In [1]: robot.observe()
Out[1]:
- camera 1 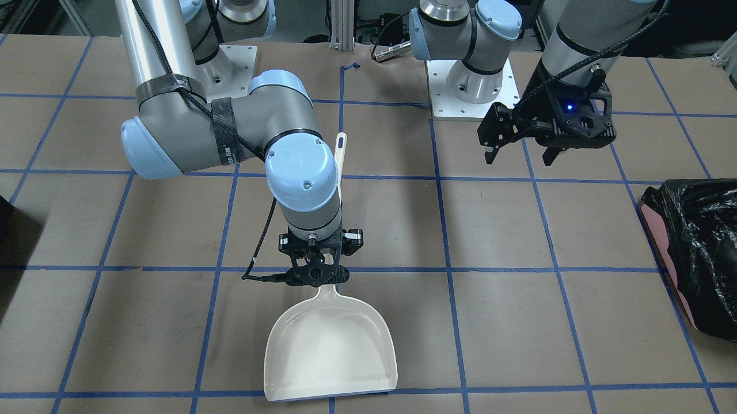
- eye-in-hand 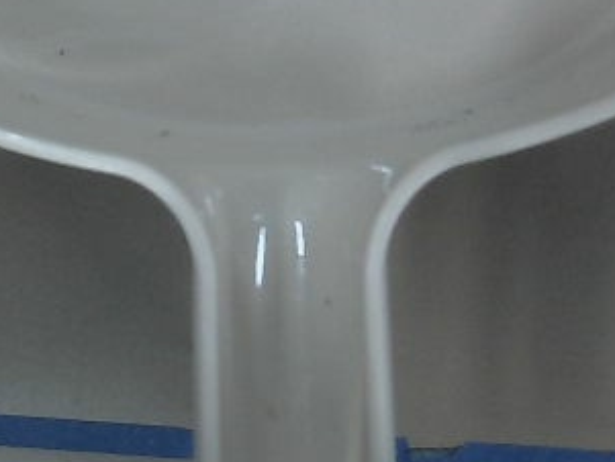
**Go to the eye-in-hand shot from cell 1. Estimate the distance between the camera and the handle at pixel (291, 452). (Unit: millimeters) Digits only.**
143

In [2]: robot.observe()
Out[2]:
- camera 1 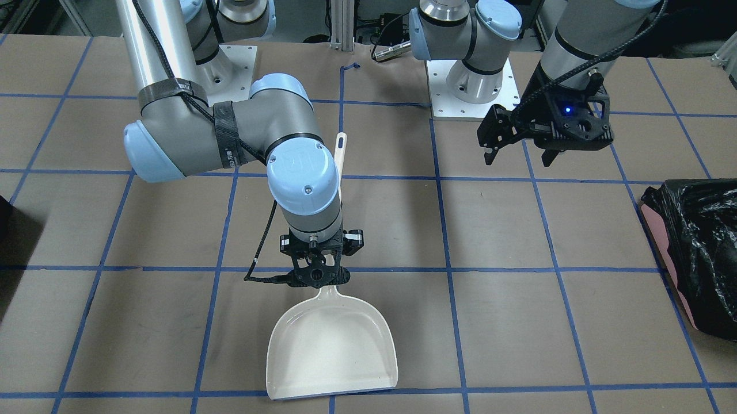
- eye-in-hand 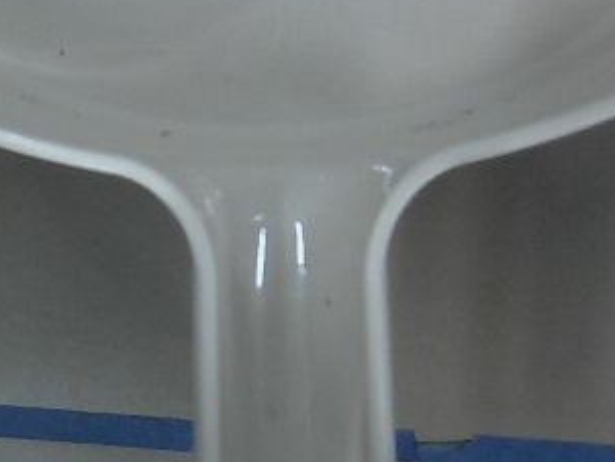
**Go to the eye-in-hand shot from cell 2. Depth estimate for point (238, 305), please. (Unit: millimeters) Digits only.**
158

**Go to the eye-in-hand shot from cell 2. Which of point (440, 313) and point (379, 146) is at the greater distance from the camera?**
point (440, 313)

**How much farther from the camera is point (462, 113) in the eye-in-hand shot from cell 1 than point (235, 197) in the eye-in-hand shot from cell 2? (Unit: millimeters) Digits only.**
46

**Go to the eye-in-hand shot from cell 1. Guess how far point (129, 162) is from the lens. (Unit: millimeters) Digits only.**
158

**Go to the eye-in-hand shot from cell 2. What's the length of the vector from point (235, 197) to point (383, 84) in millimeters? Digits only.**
78

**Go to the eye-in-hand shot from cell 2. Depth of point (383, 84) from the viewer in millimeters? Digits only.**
229

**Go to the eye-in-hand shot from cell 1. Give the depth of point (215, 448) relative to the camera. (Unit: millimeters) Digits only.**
145

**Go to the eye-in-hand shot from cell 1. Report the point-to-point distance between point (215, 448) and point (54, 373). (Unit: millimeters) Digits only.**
137

